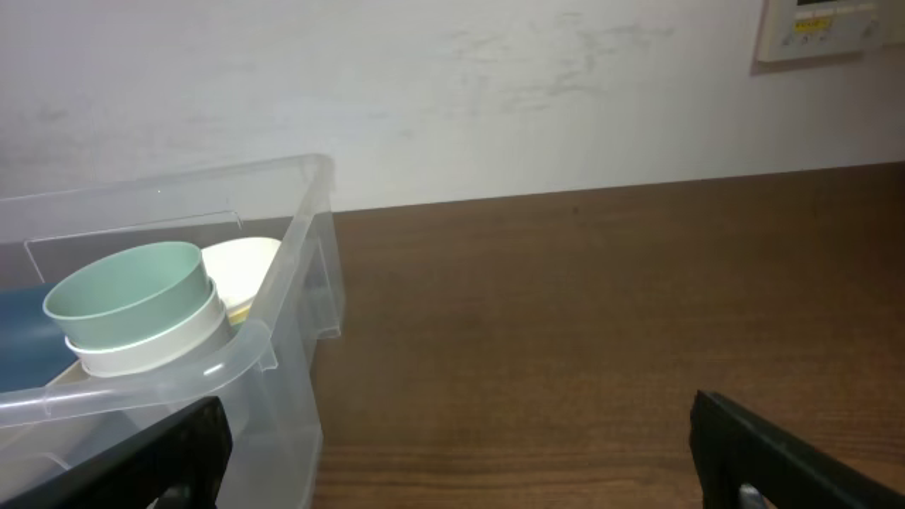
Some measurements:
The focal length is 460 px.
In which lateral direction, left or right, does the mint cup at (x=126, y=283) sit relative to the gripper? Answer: left
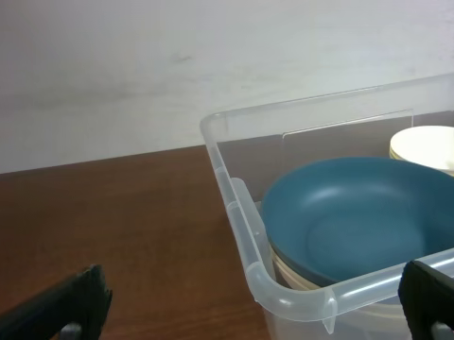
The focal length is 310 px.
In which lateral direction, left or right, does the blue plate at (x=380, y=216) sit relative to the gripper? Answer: right
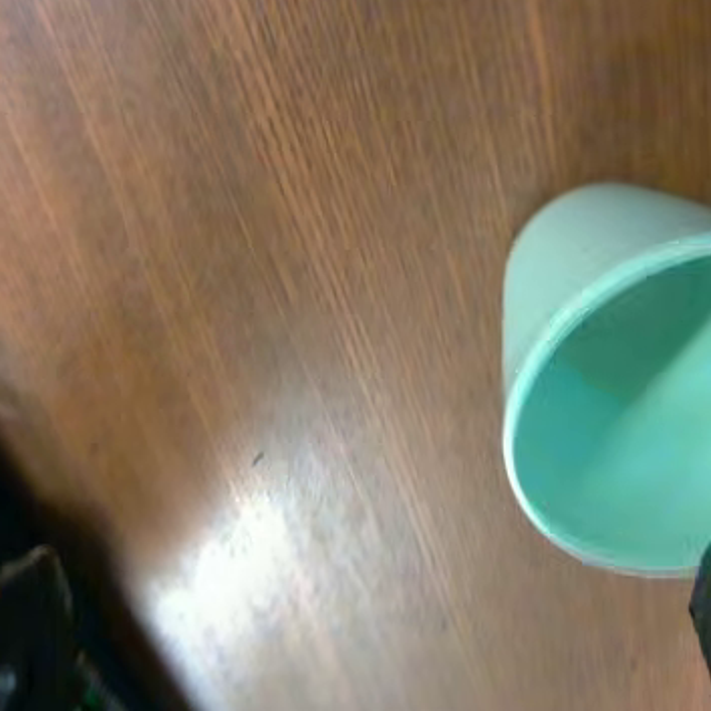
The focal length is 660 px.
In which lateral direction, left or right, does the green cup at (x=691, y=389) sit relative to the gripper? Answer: right
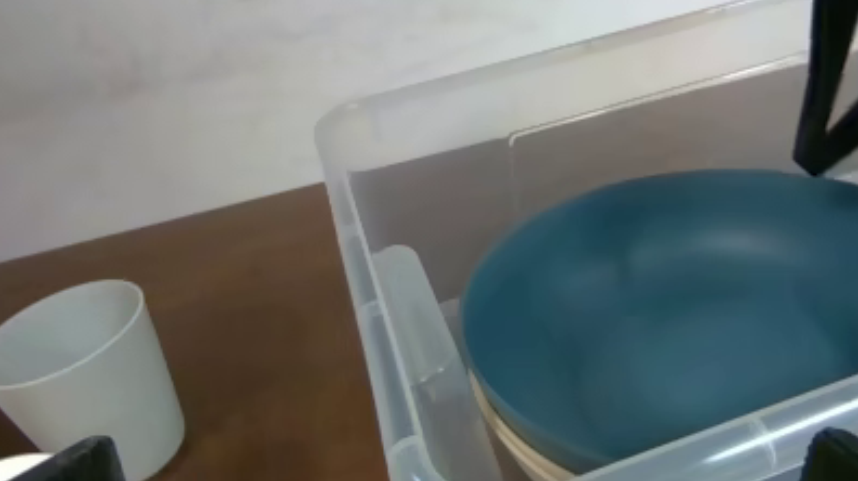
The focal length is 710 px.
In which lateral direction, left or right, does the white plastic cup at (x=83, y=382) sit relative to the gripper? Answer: left
